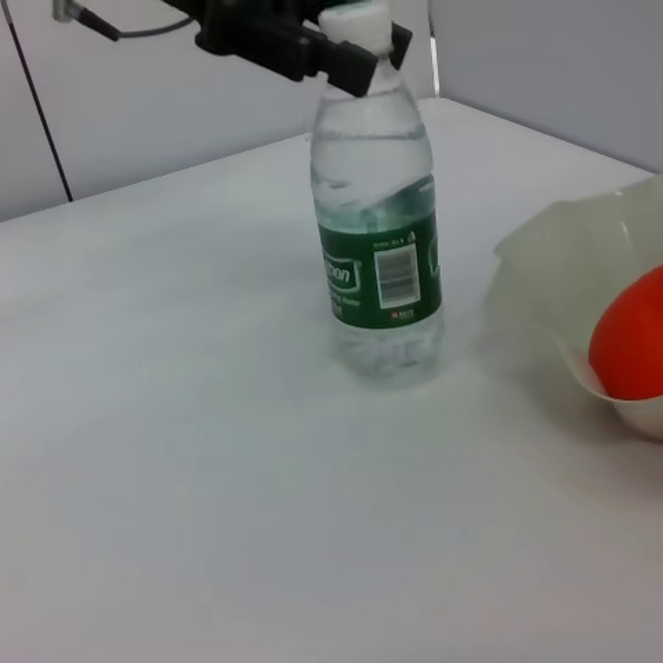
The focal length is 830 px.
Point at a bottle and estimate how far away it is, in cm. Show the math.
Pixel: (373, 158)
Edge pixels: (314, 198), (433, 188)
Size in pixels = √((433 − 314)² + (198 − 188)²) = 119 px
Physical size ≈ 5.9 cm
Distance = focal length × physical size ÷ size in pixels = 830 × 5.9 ÷ 119 = 41.2 cm
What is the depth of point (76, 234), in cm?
74.9
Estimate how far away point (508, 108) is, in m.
0.787
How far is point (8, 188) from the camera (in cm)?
81.2
